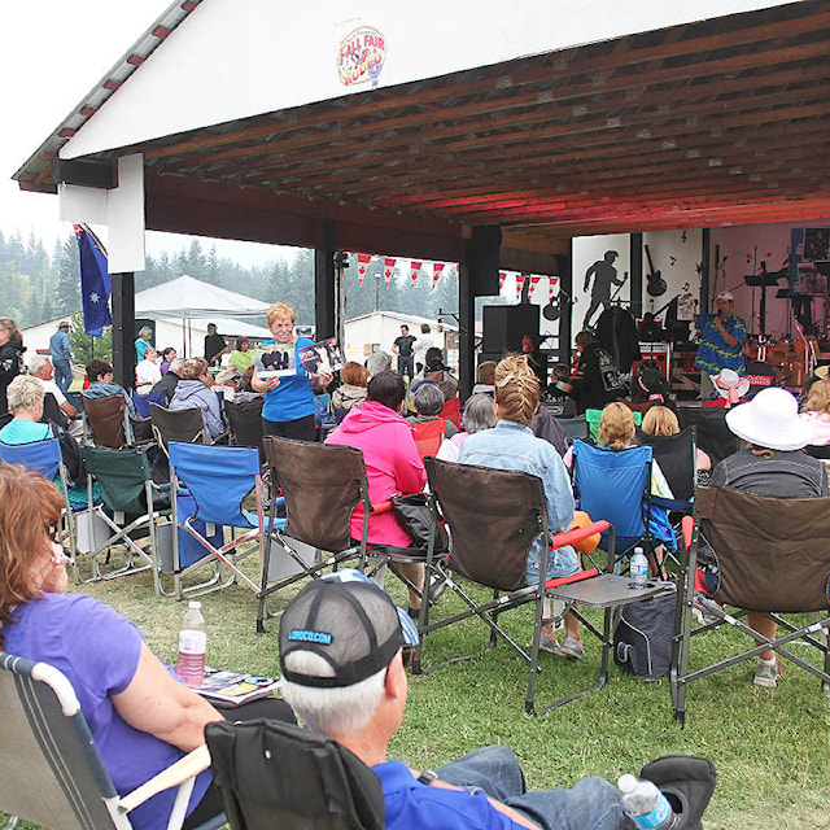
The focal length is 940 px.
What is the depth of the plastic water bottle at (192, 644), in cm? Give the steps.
Opposite edges: (193, 600), (191, 687)
Real size ≈ 22.4 cm
Apparent size = √((193 - 191)² + (687 - 600)²) = 87 px
Depth = focal length × real size / apparent size = 940 × 22.4 / 87 = 242.0 cm
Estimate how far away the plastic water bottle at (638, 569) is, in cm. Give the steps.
Opposite edges: (638, 545), (638, 588)
Real size ≈ 16.9 cm
Apparent size = 588 - 545 = 43 px
Depth = focal length × real size / apparent size = 940 × 16.9 / 43 = 369.4 cm
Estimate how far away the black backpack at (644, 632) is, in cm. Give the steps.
Opposite edges: (650, 599), (649, 681)
Real size ≈ 32.0 cm
Apparent size = √((650 - 649)² + (681 - 599)²) = 82 px
Depth = focal length × real size / apparent size = 940 × 32.0 / 82 = 366.8 cm
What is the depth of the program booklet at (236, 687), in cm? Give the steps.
Opposite edges: (202, 679), (276, 691)
Real size ≈ 18.4 cm
Apparent size = √((276 - 202)² + (691 - 679)²) = 75 px
Depth = focal length × real size / apparent size = 940 × 18.4 / 75 = 230.6 cm
